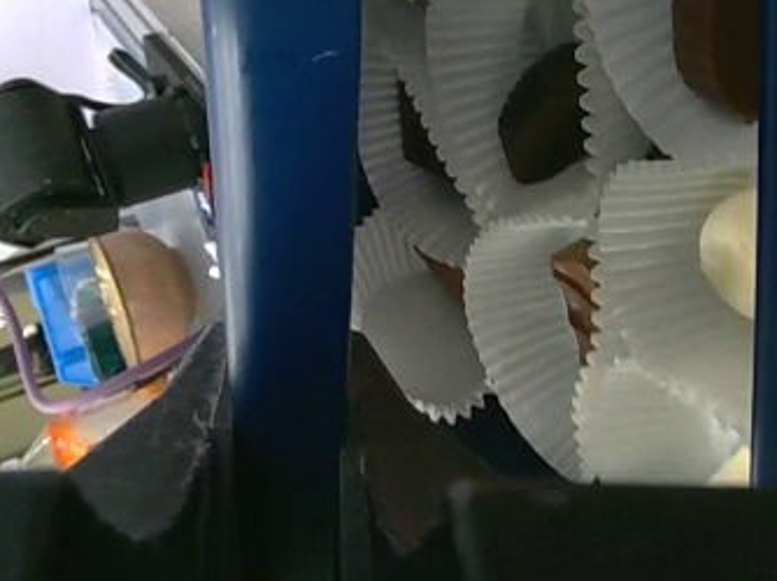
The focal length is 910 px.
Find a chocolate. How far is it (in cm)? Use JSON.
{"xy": [540, 133], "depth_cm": 20.3}
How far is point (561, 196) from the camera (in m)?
0.206
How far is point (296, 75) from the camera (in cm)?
7.2
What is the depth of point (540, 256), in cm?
21.9
